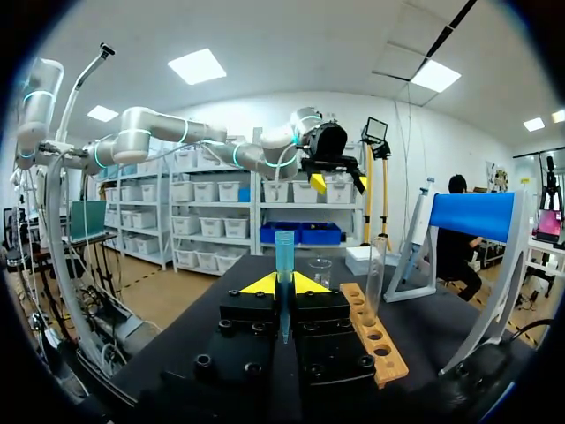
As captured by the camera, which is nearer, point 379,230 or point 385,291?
point 385,291

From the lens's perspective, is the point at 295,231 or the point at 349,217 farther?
the point at 349,217

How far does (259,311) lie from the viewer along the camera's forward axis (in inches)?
2.83

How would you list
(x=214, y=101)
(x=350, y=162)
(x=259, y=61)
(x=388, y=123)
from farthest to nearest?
(x=214, y=101), (x=388, y=123), (x=259, y=61), (x=350, y=162)

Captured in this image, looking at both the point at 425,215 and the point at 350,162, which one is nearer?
the point at 425,215

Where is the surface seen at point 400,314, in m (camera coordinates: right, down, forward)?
(0.253, 0.240, 0.305)

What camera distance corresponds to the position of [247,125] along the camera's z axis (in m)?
2.497

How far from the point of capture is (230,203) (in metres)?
2.023

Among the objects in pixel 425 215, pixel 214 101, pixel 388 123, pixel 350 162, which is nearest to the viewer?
pixel 425 215

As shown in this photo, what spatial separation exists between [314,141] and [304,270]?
434 mm

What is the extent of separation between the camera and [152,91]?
6.280 ft

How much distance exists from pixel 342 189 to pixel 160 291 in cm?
227.3

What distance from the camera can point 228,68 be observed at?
5.926 feet

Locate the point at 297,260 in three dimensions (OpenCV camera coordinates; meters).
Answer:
(0.048, 0.219, 0.746)

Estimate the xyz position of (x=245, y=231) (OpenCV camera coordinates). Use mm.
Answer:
(-460, 285, 2080)

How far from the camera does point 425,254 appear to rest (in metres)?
2.153

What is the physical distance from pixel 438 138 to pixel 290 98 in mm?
2546

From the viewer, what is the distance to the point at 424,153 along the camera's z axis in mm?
2242

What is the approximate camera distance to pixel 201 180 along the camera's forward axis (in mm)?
2517

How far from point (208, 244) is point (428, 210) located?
248.7 cm

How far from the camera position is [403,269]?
1.191 feet

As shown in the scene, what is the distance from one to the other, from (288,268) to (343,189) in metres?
1.864

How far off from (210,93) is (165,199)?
5.746 feet
